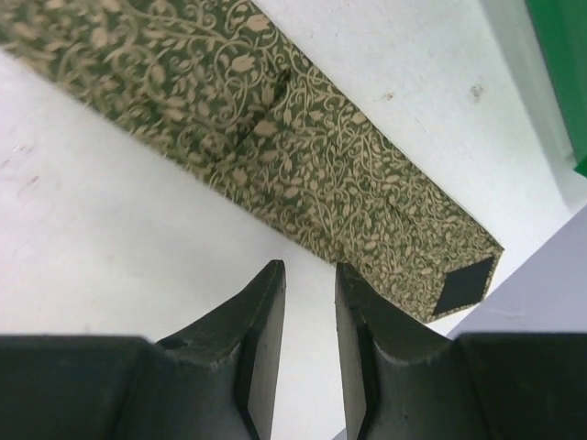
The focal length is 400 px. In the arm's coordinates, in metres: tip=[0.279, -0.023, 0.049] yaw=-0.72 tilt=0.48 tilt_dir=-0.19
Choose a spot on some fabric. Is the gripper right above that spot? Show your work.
Fabric: at (186, 68)
Spot straight below the gripper: (270, 207)
Gap right in the image ~ -0.026 m
Gap up in the image ~ 0.065 m
Image right, in the arm's axes = (cos(yaw), sin(yaw)) = (cos(-0.72), sin(-0.72)) = (0.752, -0.659)
Image up, in the arm's axes = (-sin(yaw), cos(yaw)) = (0.659, 0.752)
Move = gap right * image right + gap up * image up = -0.026 * (0.752, -0.659) + 0.065 * (0.659, 0.752) = (0.023, 0.066) m
Goal = tip + move = (0.279, -0.023) + (0.023, 0.066) = (0.302, 0.043) m
Distance to move = sqrt(0.023**2 + 0.066**2) = 0.070 m
Lined up (within 0.02 m)? 0.070 >= 0.02, so no
